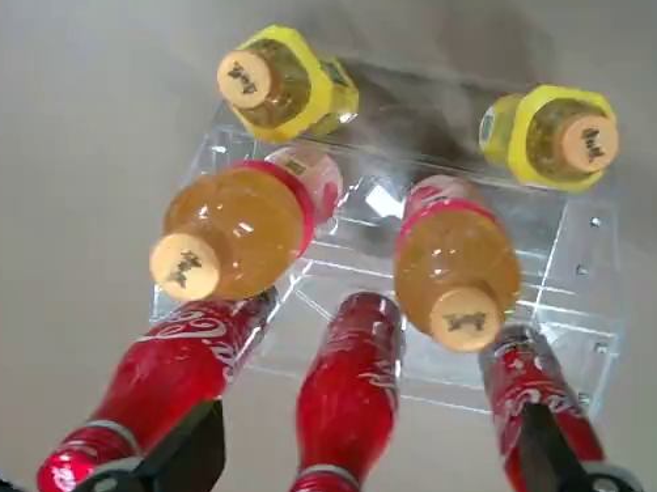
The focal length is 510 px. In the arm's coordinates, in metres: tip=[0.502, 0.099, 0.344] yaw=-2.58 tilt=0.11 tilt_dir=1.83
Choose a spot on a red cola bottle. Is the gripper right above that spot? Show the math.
Red cola bottle: pixel (346, 407)
Where the gripper would land: (395, 304)
Offset right in the picture ≈ -0.021 m
Offset up in the picture ≈ -0.039 m
Picture right, in the arm's axes = (cos(yaw), sin(yaw)) = (cos(-2.58), sin(-2.58)) = (-0.846, -0.533)
Picture up, in the arm's axes = (-sin(yaw), cos(yaw)) = (0.533, -0.846)
Move = offset right * picture right + offset up * picture up = -0.021 * (-0.846, -0.533) + (-0.039) * (0.533, -0.846) = (-0.003, 0.044) m
Goal = tip + move = (0.502, 0.099) + (-0.003, 0.044) = (0.499, 0.143) m
Distance to move = sqrt((-0.003)^2 + 0.044^2) = 0.044 m
Lined up (within 0.02 m)? 0.044 >= 0.02, so no
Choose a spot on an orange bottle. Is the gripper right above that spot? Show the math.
Orange bottle: pixel (457, 267)
Where the gripper would land: (395, 304)
Offset right in the picture ≈ 0.029 m
Offset up in the picture ≈ 0.022 m
Picture right, in the arm's axes = (cos(yaw), sin(yaw)) = (cos(-2.58), sin(-2.58)) = (-0.846, -0.533)
Picture up, in the arm's axes = (-sin(yaw), cos(yaw)) = (0.533, -0.846)
Move = offset right * picture right + offset up * picture up = 0.029 * (-0.846, -0.533) + 0.022 * (0.533, -0.846) = (-0.013, -0.034) m
Goal = tip + move = (0.502, 0.099) + (-0.013, -0.034) = (0.489, 0.065) m
Distance to move = sqrt((-0.013)^2 + (-0.034)^2) = 0.036 m
Lined up (within 0.02 m)? 0.036 >= 0.02, so no
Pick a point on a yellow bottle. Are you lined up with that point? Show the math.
Yellow bottle: pixel (552, 136)
Where the gripper would land: (395, 304)
Offset right in the picture ≈ 0.084 m
Offset up in the picture ≈ 0.079 m
Picture right, in the arm's axes = (cos(yaw), sin(yaw)) = (cos(-2.58), sin(-2.58)) = (-0.846, -0.533)
Picture up, in the arm's axes = (-sin(yaw), cos(yaw)) = (0.533, -0.846)
Move = offset right * picture right + offset up * picture up = 0.084 * (-0.846, -0.533) + 0.079 * (0.533, -0.846) = (-0.029, -0.112) m
Goal = tip + move = (0.502, 0.099) + (-0.029, -0.112) = (0.473, -0.013) m
Distance to move = sqrt((-0.029)^2 + (-0.112)^2) = 0.116 m
Lined up (within 0.02 m)? 0.116 >= 0.02, so no
